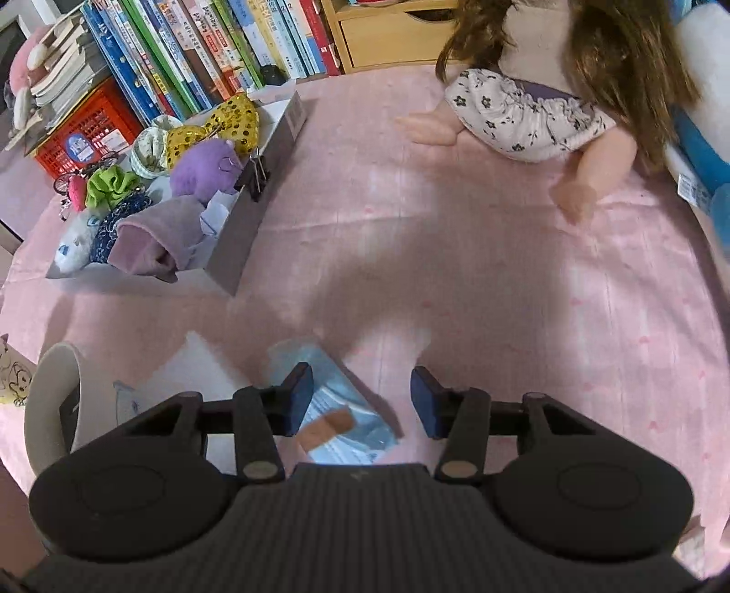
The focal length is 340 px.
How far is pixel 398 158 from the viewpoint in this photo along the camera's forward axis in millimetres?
253

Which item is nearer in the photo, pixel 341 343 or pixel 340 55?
pixel 341 343

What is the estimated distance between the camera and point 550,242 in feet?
0.604

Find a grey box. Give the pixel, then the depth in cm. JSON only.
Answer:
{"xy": [247, 215], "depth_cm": 23.7}

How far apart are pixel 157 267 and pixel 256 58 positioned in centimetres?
37.3

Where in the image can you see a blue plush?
[698,137]

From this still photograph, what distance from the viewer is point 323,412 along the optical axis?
159 mm

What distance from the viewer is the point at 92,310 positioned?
267 millimetres

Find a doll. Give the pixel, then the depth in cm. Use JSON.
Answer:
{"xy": [539, 91], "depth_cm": 19.2}

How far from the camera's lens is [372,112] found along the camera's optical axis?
29.8 cm

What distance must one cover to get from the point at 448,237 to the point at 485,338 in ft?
0.227

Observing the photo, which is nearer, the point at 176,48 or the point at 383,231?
the point at 383,231

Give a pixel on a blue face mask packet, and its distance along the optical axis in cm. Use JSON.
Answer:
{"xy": [338, 411], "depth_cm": 15.8}

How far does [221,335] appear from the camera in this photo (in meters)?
0.211

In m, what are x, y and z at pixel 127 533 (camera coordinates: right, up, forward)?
(-0.037, -0.039, 0.034)

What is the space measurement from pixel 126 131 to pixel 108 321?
389 mm

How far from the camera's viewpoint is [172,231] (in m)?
0.226

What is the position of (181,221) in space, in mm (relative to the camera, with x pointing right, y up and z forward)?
(-140, 54, 235)

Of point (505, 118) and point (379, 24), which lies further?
point (379, 24)

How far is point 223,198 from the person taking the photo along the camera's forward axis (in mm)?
220

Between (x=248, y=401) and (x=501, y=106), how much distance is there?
258 millimetres
